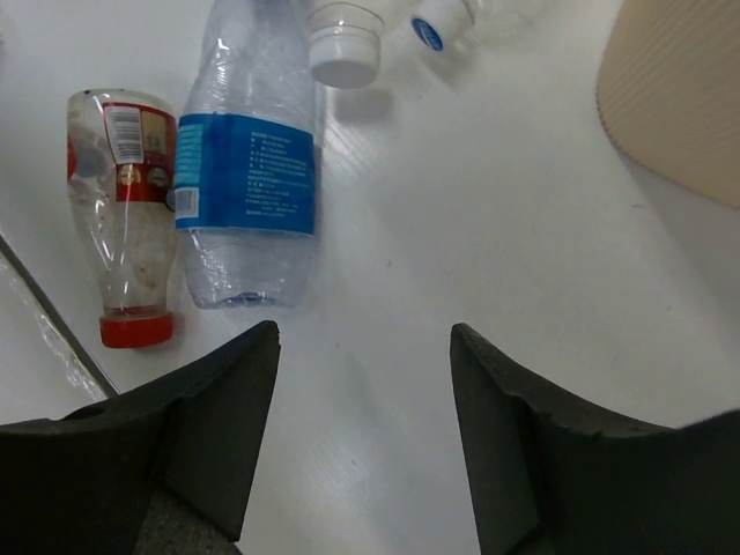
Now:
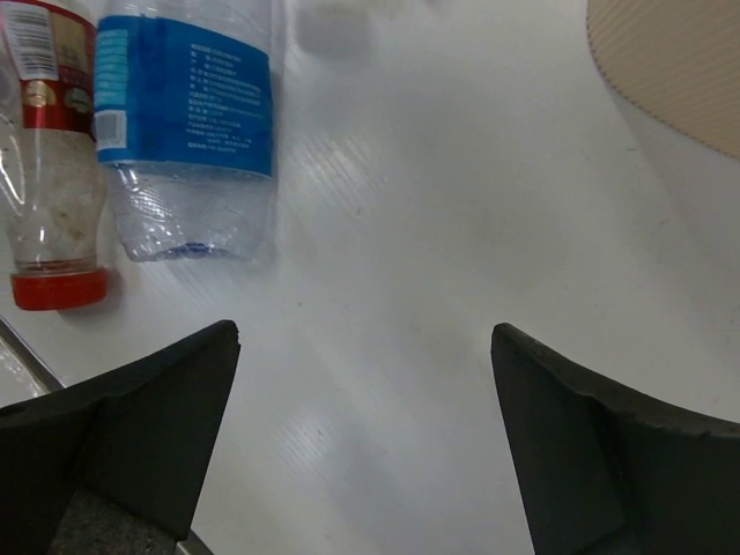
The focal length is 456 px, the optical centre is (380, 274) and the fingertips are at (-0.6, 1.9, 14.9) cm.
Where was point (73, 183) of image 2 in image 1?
[151, 243]
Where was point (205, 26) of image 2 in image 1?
[262, 116]
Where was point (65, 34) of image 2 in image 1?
[151, 126]
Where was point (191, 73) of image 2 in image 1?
[250, 155]
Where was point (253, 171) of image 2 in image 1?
[299, 232]
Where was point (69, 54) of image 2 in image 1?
[153, 142]
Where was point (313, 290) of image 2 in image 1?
[349, 333]
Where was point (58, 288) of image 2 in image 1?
[135, 329]
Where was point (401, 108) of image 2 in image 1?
[426, 173]
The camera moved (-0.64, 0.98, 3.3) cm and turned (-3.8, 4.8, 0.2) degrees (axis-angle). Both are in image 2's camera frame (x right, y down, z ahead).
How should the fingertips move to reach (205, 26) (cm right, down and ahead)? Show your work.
Match in image 1: (262, 116)
Lens distortion: small
Without the rotation = (262, 116) rotated by (3.8, -4.8, -0.2) degrees = (216, 77)
Parallax in y = 77 − 26 = 51 px
Pixels from centre = 77 − 274 = -197 px
Depth = (focal length × move down − pixels from centre × move ahead) ÷ parallax = (456 × 0.98 − (-197) × 3.3) ÷ 51 = (446.88 − (-650.1)) ÷ 51 = 1096.98 ÷ 51 = 21.5 cm
Right of the camera ≈ -8.4 cm
Down from the camera ≈ -11.8 cm
Offset = (right, down, depth) − fingertips = (-8.4, -11.8, 21.5) − (-0.6, 1.9, 14.9) = (-7.8, -13.7, 6.6) cm
Between the fingers? no
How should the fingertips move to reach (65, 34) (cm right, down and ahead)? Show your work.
Match in image 1: (151, 126)
Lens distortion: small
Without the rotation = (151, 126) rotated by (3.8, -4.8, -0.2) degrees = (94, 85)
Parallax in y = 85 − 34 = 51 px
Pixels from centre = 85 − 274 = -189 px
Depth = (focal length × move down − pixels from centre × move ahead) ÷ parallax = (456 × 0.98 − (-189) × 3.3) ÷ 51 = (446.88 − (-623.7)) ÷ 51 = 1070.58 ÷ 51 = 21.0 cm
Right of the camera ≈ -14.7 cm
Down from the camera ≈ -11.2 cm
Offset = (right, down, depth) − fingertips = (-14.7, -11.2, 21.0) − (-0.6, 1.9, 14.9) = (-14.1, -13.1, 6.1) cm
Between the fingers? no
